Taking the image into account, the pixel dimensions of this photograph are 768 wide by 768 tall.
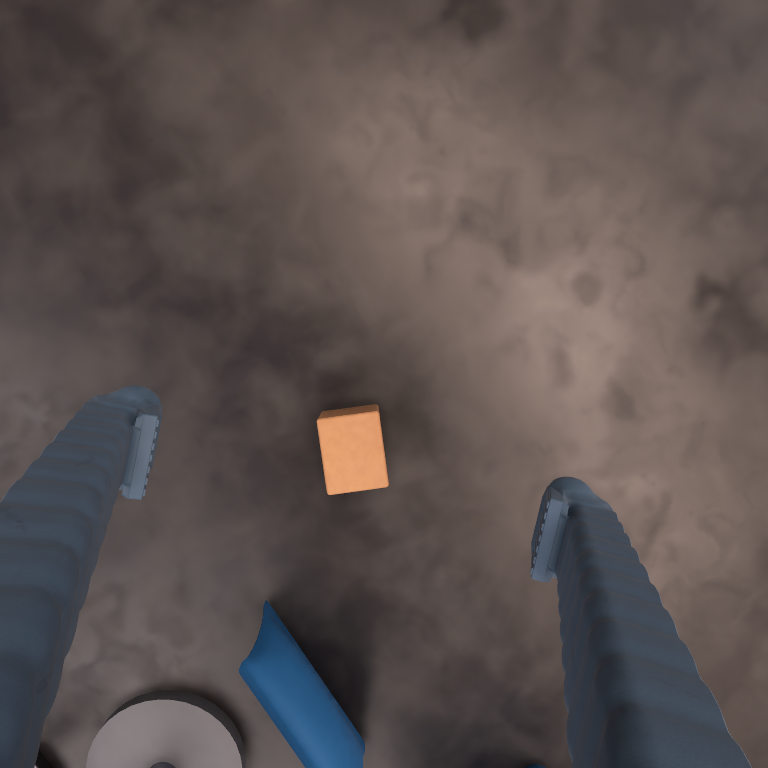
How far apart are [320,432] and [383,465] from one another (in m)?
0.045

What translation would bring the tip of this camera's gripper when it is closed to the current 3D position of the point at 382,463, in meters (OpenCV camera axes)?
(0.016, 0.003, 0.076)

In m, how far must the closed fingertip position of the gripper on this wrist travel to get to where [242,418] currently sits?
0.138

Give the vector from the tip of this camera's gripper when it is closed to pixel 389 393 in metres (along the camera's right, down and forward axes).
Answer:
(0.021, -0.041, 0.110)

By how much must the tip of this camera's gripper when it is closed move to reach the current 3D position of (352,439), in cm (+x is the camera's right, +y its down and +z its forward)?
(-0.3, -1.2, 7.4)

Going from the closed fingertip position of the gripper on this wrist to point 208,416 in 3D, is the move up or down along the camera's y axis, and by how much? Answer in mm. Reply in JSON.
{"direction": "up", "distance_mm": 25}

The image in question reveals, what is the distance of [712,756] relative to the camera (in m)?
0.095

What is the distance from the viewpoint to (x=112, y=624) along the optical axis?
0.418 meters

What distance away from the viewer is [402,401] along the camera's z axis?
16.14 inches

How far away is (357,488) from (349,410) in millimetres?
52

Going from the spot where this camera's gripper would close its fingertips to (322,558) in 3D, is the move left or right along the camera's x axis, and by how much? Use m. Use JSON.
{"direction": "left", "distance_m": 0.027}

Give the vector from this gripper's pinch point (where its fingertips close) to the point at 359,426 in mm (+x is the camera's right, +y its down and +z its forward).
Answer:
(1, -20, 73)

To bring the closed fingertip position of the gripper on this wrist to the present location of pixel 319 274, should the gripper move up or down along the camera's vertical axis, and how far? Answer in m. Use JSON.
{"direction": "up", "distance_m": 0.122}

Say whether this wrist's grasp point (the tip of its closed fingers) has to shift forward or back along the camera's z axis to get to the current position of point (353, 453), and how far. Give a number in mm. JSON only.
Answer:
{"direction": "forward", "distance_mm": 75}

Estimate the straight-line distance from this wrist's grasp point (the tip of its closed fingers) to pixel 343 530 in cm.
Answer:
13.1

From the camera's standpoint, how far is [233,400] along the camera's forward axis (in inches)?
16.01

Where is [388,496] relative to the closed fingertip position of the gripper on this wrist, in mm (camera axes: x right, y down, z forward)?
(20, 32, 117)

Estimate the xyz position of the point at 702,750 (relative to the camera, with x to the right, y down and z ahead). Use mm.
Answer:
(52, 60, 96)

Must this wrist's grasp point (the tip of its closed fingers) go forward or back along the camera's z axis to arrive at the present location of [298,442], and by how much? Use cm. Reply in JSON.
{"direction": "forward", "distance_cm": 11.2}

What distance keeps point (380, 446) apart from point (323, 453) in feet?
0.119
